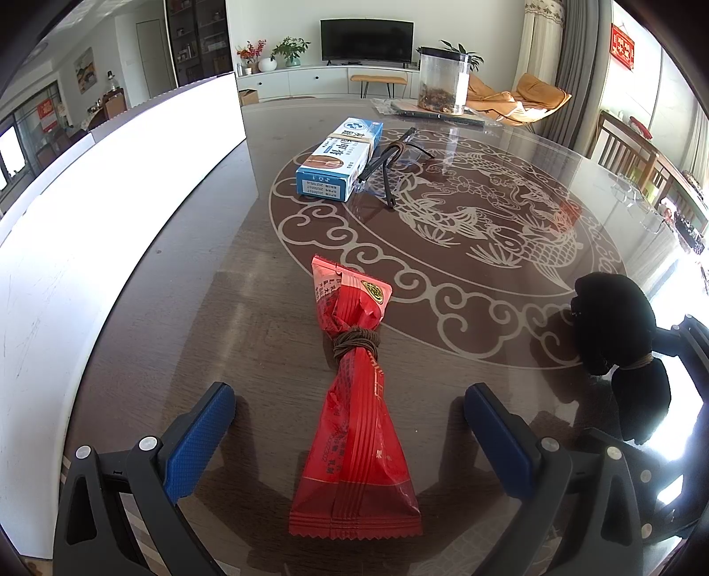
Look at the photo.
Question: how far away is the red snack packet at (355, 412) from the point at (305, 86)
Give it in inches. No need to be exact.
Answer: Straight line: 118in.

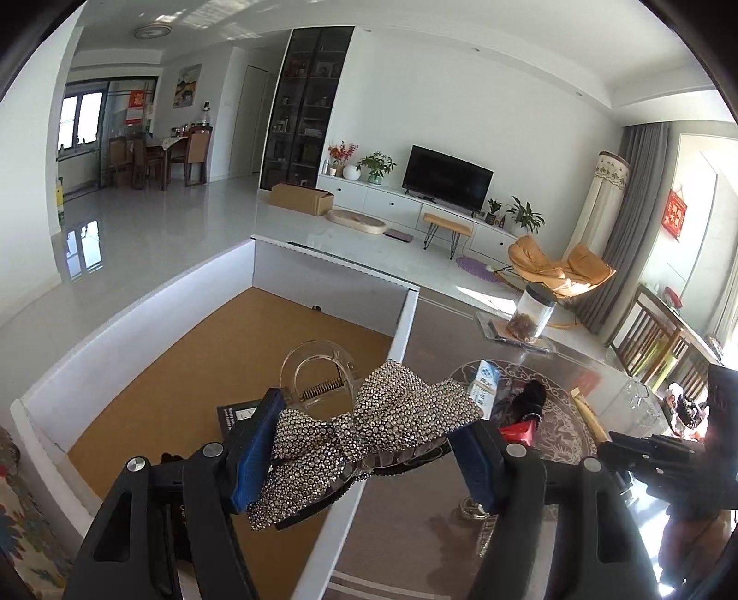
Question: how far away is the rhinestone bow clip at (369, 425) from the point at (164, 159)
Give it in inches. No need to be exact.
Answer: Straight line: 175in.

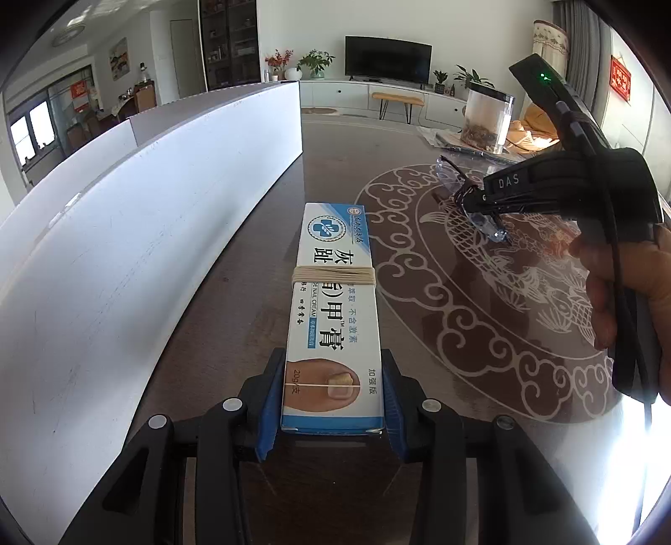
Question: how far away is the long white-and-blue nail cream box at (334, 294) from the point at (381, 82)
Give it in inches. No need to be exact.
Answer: Straight line: 116in.

